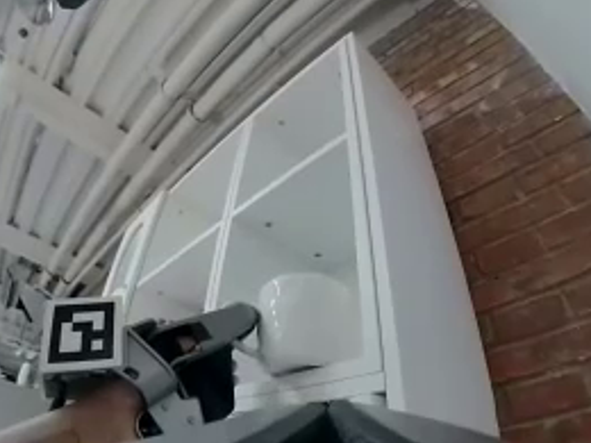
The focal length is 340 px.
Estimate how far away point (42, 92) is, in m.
1.618
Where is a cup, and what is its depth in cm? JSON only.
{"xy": [308, 323], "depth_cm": 31.8}
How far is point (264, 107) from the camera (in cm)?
76.0
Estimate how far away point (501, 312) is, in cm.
51.0
